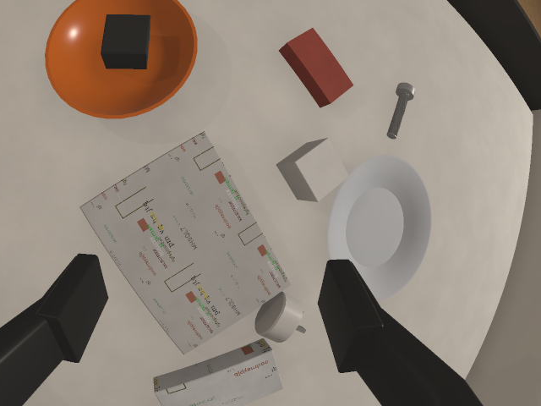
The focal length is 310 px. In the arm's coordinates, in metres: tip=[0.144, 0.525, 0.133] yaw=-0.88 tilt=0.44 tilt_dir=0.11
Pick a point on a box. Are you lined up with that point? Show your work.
Box: pixel (188, 243)
Where the gripper would land: (182, 237)
Offset right in the image ≈ 0.005 m
Offset up in the image ≈ -0.005 m
Image right, in the arm's axes = (cos(yaw), sin(yaw)) = (cos(-0.88), sin(-0.88)) = (0.637, -0.771)
Image up, in the arm's axes = (-sin(yaw), cos(yaw)) = (0.771, 0.637)
Move = offset right × image right + offset up × image up = 0.005 × (0.637, -0.771) + (-0.005) × (0.771, 0.637) = (-0.001, -0.007) m
Goal = tip + move = (0.144, 0.525) + (-0.001, -0.007) = (0.143, 0.518) m
Length of the move = √((-0.001)² + (-0.007)²) = 0.007 m
Lined up (within 0.02 m)? 0.007 < 0.02, so yes
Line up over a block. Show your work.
Block: pixel (313, 170)
Where the gripper would land: (182, 237)
Offset right in the image ≈ 0.106 m
Offset up in the image ≈ 0.054 m
Image right, in the arm's axes = (cos(yaw), sin(yaw)) = (cos(-0.88), sin(-0.88)) = (0.637, -0.771)
Image up, in the arm's axes = (-sin(yaw), cos(yaw)) = (0.771, 0.637)
Move = offset right × image right + offset up × image up = 0.106 × (0.637, -0.771) + 0.054 × (0.771, 0.637) = (0.109, -0.047) m
Goal = tip + move = (0.144, 0.525) + (0.109, -0.047) = (0.253, 0.478) m
Length of the move = √(0.109² + (-0.047)²) = 0.119 m
Already lined up (within 0.02 m)? 0.119 ≥ 0.02, so no
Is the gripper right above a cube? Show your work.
Cube: pixel (126, 41)
Where the gripper would land: (182, 237)
Offset right in the image ≈ -0.048 m
Offset up in the image ≈ 0.150 m
Image right, in the arm's axes = (cos(yaw), sin(yaw)) = (cos(-0.88), sin(-0.88)) = (0.637, -0.771)
Image up, in the arm's axes = (-sin(yaw), cos(yaw)) = (0.771, 0.637)
Move = offset right × image right + offset up × image up = -0.048 × (0.637, -0.771) + 0.150 × (0.771, 0.637) = (0.085, 0.133) m
Goal = tip + move = (0.144, 0.525) + (0.085, 0.133) = (0.229, 0.658) m
Length of the move = √(0.085² + 0.133²) = 0.158 m
Lined up (within 0.02 m)? 0.158 ≥ 0.02, so no
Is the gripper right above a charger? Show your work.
Charger: pixel (279, 318)
Where the gripper would land: (182, 237)
Offset right in the image ≈ 0.081 m
Offset up in the image ≈ -0.072 m
Image right, in the arm's axes = (cos(yaw), sin(yaw)) = (cos(-0.88), sin(-0.88)) = (0.637, -0.771)
Image up, in the arm's axes = (-sin(yaw), cos(yaw)) = (0.771, 0.637)
Move = offset right × image right + offset up × image up = 0.081 × (0.637, -0.771) + (-0.072) × (0.771, 0.637) = (-0.004, -0.108) m
Goal = tip + move = (0.144, 0.525) + (-0.004, -0.108) = (0.140, 0.417) m
Length of the move = √((-0.004)² + (-0.108)²) = 0.108 m
Lined up (within 0.02 m)? 0.108 ≥ 0.02, so no
